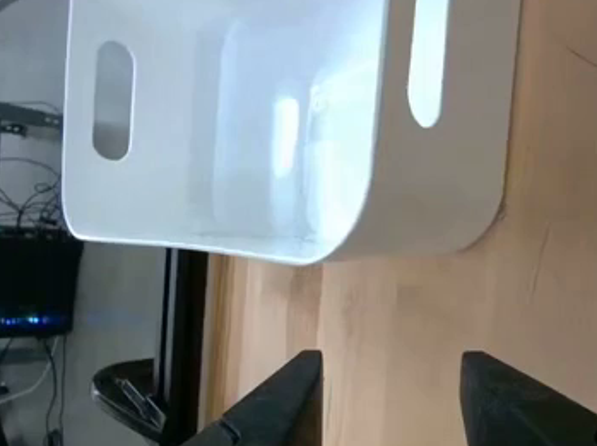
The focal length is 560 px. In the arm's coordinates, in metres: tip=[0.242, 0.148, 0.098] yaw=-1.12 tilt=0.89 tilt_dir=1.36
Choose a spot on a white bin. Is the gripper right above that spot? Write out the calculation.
White bin: at (300, 147)
Going straight down, the gripper lands at: (590, 379)
Error right in the picture ~ -0.122 m
Error up in the picture ~ 0.109 m
Picture right, in the arm's axes = (cos(yaw), sin(yaw)) = (cos(-1.12), sin(-1.12)) = (0.436, -0.900)
Picture up, in the arm's axes = (-sin(yaw), cos(yaw)) = (0.900, 0.436)
Move = error right * picture right + error up * picture up = -0.122 * (0.436, -0.900) + 0.109 * (0.900, 0.436) = (0.045, 0.157) m
New position = tip + move = (0.242, 0.148) + (0.045, 0.157) = (0.287, 0.305) m
Distance to move = sqrt(0.045**2 + 0.157**2) = 0.163 m
Lined up (within 0.02 m)? 0.163 >= 0.02, so no
